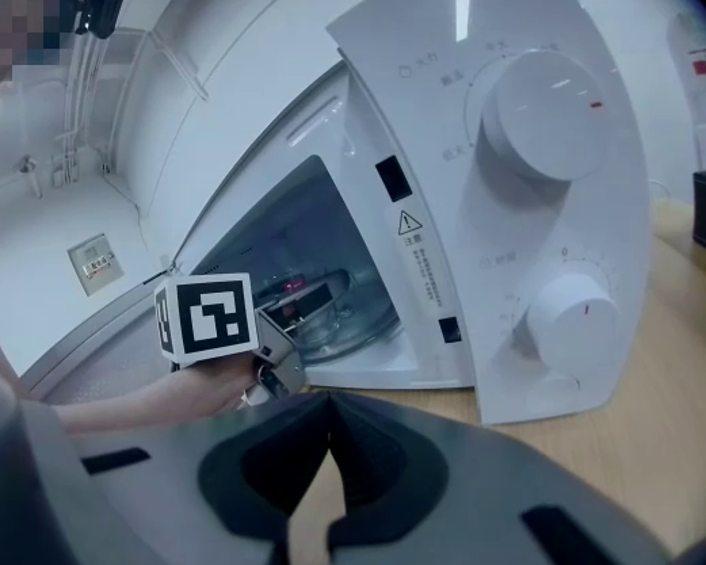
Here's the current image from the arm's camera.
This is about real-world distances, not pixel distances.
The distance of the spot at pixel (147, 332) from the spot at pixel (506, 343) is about 38.8 centimeters.
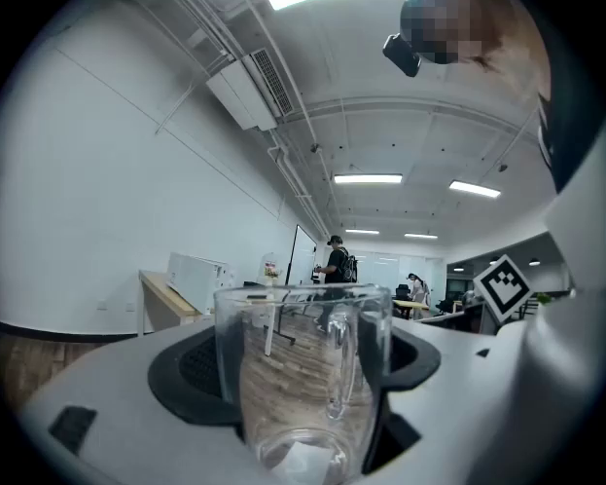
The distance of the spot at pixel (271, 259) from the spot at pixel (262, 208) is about 99.8 centimeters.
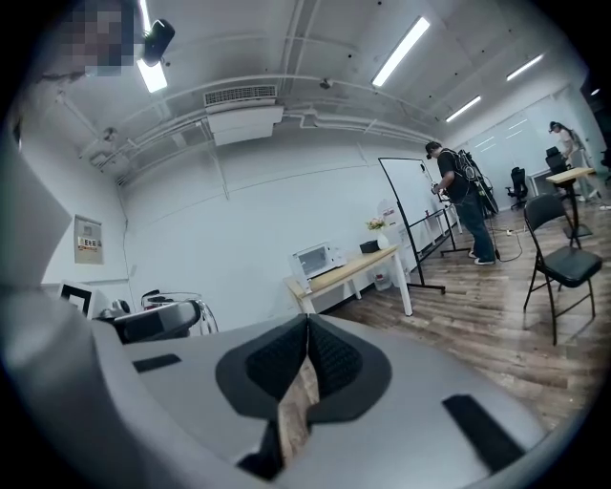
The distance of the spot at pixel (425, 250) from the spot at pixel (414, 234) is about 50.8 centimeters.
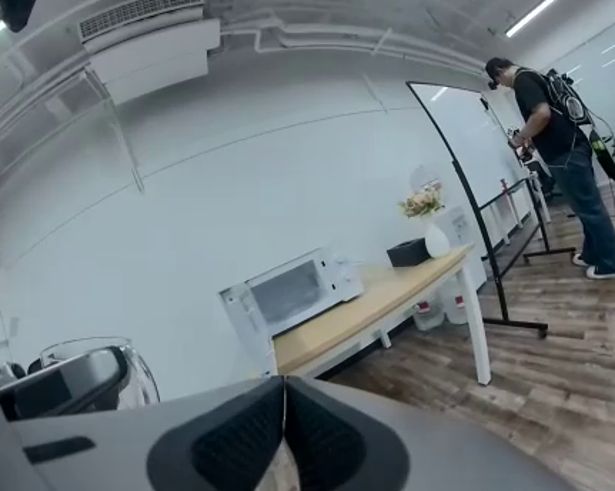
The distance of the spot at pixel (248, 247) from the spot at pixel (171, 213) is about 67.0 centimeters.
